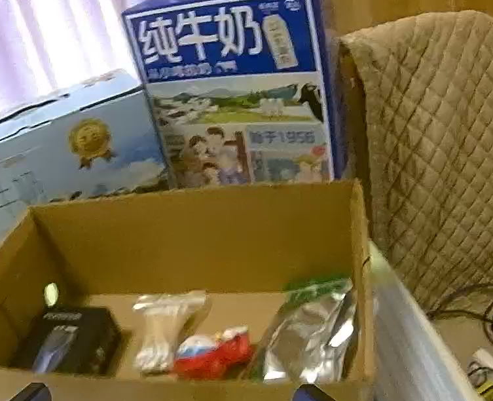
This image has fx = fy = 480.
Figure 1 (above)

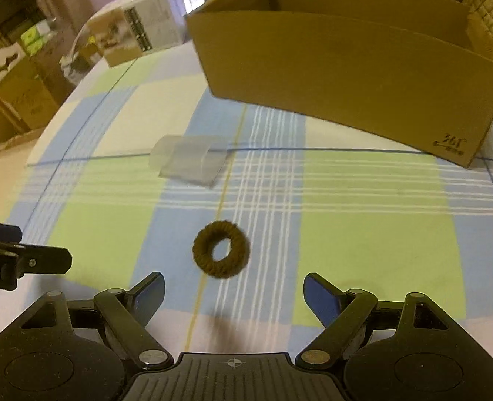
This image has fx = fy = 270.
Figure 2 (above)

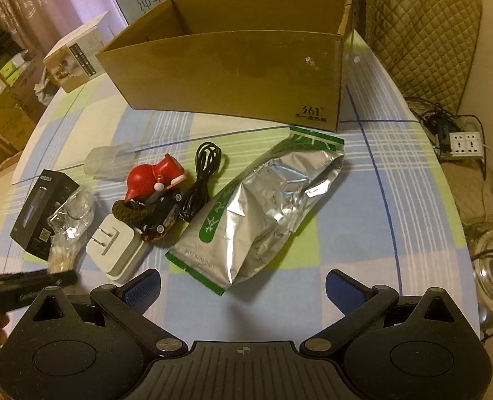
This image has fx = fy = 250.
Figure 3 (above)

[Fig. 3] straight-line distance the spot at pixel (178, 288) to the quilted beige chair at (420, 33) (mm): 804
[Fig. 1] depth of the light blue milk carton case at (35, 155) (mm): 501
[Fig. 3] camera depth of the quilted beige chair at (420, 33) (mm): 458
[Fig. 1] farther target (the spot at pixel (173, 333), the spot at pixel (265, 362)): spot at pixel (173, 333)
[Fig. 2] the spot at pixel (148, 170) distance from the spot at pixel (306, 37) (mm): 227
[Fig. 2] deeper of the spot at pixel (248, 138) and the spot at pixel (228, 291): spot at pixel (248, 138)
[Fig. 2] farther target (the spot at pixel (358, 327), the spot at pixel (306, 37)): spot at pixel (306, 37)
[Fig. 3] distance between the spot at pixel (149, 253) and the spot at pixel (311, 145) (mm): 202
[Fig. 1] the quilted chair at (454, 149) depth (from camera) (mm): 695
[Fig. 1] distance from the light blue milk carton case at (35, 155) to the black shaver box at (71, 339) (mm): 209
